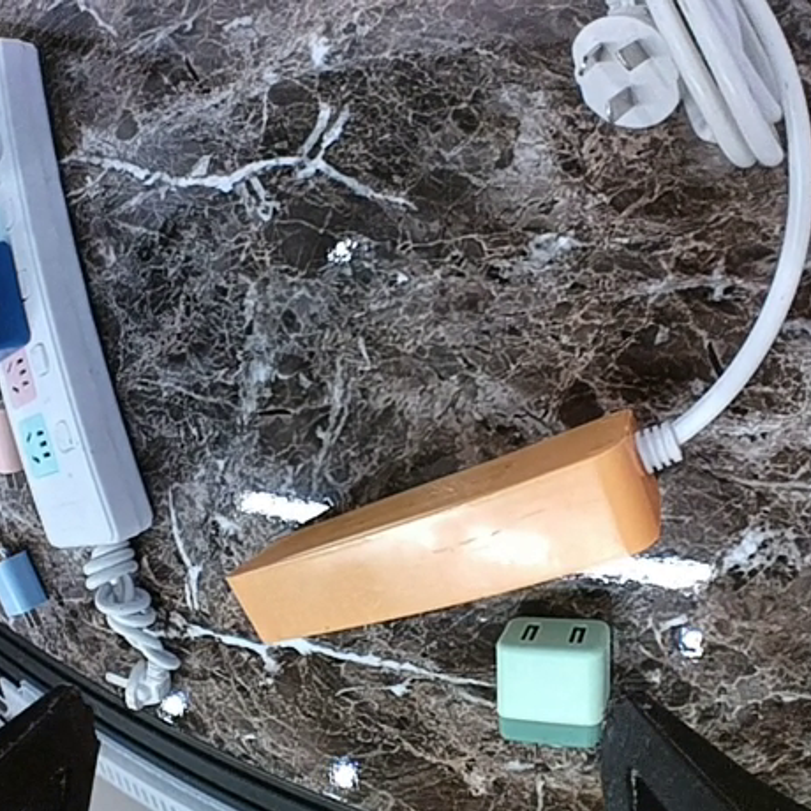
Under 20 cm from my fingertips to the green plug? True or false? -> True
